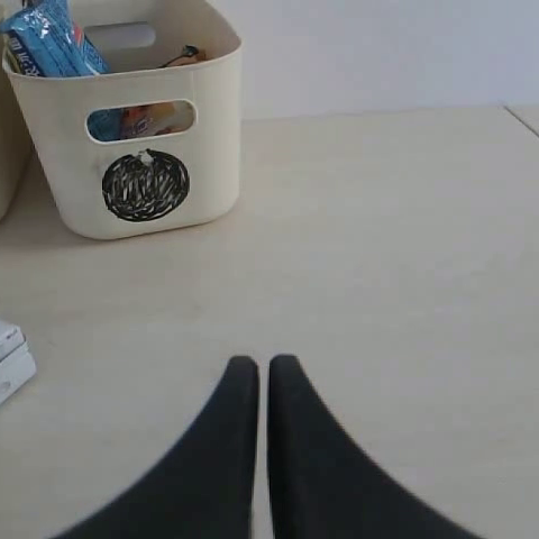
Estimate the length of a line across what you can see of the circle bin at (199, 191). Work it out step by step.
Real size: about 15.7 cm
Opposite edges: (26, 119), (239, 119)
Size in the image = 239 - 26 = 213 px
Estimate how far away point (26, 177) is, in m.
0.557
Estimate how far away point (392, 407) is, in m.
0.327
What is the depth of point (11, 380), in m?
0.332
